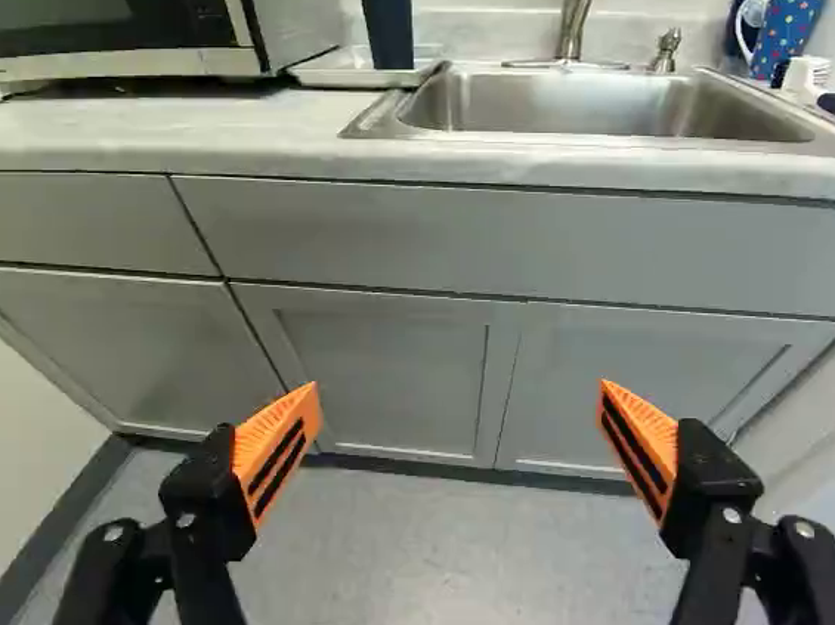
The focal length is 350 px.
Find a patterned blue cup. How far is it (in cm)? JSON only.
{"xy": [786, 31], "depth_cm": 59.1}
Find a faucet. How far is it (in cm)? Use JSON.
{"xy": [580, 3], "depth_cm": 72.3}
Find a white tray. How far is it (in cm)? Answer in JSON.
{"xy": [328, 76], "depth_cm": 56.9}
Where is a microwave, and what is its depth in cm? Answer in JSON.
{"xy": [102, 11], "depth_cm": 47.2}
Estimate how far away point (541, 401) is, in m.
0.681
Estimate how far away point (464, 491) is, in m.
0.964
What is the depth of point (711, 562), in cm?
9.2
